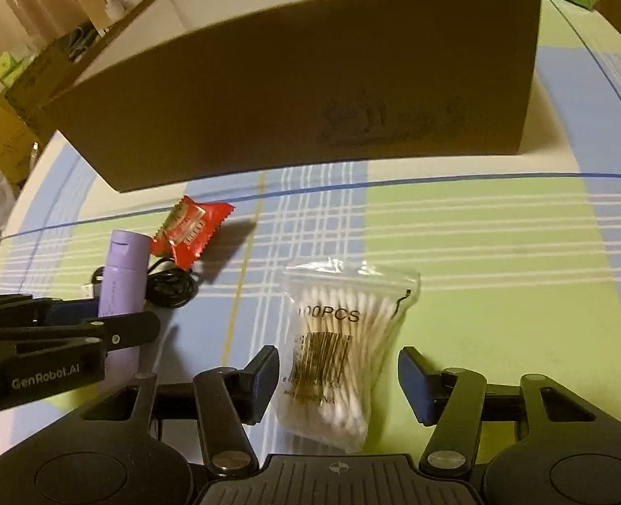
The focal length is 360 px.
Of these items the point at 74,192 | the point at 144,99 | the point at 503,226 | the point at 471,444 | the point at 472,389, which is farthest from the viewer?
the point at 74,192

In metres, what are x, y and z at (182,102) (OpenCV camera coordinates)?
(-0.084, -0.097, 0.213)

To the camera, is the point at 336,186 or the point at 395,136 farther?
the point at 336,186

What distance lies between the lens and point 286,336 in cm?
19.7

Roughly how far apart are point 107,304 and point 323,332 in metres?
0.141

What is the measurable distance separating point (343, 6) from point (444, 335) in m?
0.170

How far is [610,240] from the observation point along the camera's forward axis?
0.535ft

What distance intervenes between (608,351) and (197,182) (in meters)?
0.305

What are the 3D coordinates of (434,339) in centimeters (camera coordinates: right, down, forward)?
(6.2, 4.3, 17.2)

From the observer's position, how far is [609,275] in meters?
0.154

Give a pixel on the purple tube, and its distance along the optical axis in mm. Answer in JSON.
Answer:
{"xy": [119, 281], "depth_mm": 199}

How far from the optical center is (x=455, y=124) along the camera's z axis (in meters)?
0.200

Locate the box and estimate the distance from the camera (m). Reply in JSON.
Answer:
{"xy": [315, 90], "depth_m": 0.196}

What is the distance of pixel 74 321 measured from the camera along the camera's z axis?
19.3 centimetres

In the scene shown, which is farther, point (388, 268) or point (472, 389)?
point (388, 268)

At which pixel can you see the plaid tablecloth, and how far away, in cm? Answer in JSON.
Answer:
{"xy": [510, 270], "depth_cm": 17.7}

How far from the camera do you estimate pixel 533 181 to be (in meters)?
0.198

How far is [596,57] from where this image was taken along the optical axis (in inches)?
9.38

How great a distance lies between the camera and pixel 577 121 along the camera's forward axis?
0.688ft

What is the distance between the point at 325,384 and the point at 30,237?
41.2cm
